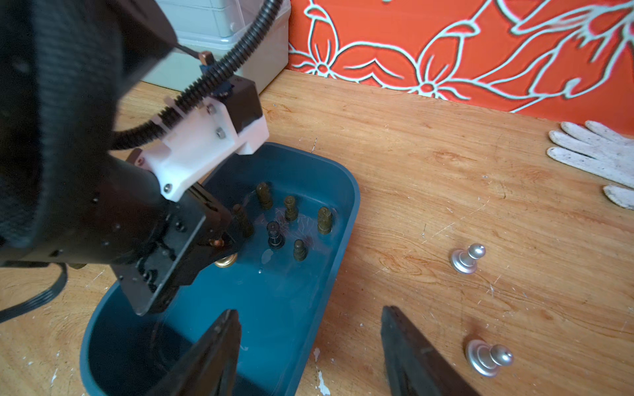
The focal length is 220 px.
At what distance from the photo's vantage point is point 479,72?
411mm

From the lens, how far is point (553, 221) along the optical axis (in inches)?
10.88

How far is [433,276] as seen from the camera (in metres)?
0.243

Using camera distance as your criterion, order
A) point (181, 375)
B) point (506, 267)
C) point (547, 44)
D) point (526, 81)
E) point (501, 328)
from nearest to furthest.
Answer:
point (181, 375) < point (501, 328) < point (506, 267) < point (547, 44) < point (526, 81)

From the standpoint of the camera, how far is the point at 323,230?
0.269m

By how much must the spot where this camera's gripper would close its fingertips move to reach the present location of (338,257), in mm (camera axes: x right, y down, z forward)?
(24, 1, 95)

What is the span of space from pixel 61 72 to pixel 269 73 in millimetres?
484

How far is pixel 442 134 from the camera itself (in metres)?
0.378

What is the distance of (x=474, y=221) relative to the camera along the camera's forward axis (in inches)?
11.03

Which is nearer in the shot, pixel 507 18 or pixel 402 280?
pixel 402 280

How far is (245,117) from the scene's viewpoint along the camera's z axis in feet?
0.555

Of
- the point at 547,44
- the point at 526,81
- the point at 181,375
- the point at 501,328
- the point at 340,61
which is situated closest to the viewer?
the point at 181,375

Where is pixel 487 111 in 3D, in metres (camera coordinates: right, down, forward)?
(0.328, -0.141, 0.410)

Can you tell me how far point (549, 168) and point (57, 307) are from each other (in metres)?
0.651

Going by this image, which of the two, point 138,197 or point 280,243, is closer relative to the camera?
point 138,197

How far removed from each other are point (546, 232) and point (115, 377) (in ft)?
1.473

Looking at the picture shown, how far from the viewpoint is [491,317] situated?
0.219m

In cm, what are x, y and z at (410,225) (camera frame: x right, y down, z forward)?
(12.7, 3.8, 28.1)

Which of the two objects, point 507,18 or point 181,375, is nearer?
point 181,375

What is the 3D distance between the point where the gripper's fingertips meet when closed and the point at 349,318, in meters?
0.149

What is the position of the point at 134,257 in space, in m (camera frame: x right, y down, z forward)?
(-0.106, 0.037, 0.135)

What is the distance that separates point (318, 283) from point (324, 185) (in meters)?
0.109

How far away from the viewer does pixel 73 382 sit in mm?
202

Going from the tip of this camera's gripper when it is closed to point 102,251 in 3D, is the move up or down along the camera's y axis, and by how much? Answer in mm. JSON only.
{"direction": "up", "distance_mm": 22}

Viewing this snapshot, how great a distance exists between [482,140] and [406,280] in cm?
27.9

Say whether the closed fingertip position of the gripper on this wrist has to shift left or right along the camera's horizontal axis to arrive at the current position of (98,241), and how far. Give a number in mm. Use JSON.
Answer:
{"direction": "left", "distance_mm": 105}

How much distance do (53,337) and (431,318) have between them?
379 mm
